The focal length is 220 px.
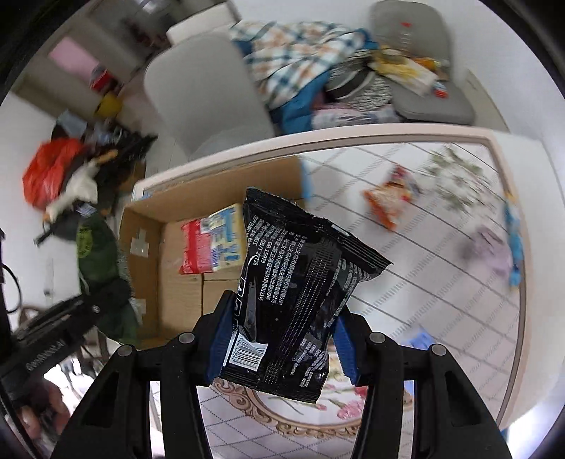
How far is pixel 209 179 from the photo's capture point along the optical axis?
279 millimetres

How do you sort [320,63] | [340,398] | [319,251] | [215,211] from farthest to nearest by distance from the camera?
1. [320,63]
2. [215,211]
3. [340,398]
4. [319,251]

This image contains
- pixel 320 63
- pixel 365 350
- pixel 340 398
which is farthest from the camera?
pixel 320 63

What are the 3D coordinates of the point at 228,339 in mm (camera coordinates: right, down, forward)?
(-24, 46, 91)

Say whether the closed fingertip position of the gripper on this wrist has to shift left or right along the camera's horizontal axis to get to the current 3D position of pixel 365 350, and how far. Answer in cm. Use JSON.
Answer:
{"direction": "right", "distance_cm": 3.1}

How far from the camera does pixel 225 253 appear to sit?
30.4 centimetres

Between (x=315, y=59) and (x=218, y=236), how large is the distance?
2.410 ft

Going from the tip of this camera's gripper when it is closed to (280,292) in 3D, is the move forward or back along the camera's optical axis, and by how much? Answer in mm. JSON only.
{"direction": "back", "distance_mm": 32}

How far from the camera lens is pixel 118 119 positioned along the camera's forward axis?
2.131 meters

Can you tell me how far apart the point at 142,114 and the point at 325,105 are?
2305 mm

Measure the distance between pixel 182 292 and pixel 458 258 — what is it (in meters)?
0.478

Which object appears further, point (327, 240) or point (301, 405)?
point (301, 405)

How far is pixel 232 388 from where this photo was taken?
1.025 feet

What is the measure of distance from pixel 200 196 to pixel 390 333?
1.167 ft

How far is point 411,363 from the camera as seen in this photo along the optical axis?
6.1 cm

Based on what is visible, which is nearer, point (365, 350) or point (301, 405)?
point (365, 350)

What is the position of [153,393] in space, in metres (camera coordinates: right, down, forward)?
(-0.298, 0.360, 0.347)

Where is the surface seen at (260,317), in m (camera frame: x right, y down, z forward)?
(-0.010, 0.038, 0.100)

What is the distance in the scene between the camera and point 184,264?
0.332 meters

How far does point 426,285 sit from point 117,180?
2.102m

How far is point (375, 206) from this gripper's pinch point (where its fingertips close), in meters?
0.211

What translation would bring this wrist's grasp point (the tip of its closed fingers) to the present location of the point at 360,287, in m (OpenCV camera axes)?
(0.114, 0.033, 0.166)

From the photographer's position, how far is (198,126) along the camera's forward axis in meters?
0.733

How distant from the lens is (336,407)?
0.262 meters

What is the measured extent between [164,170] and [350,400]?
1783 millimetres

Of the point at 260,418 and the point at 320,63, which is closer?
the point at 260,418

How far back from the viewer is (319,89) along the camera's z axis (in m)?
0.661
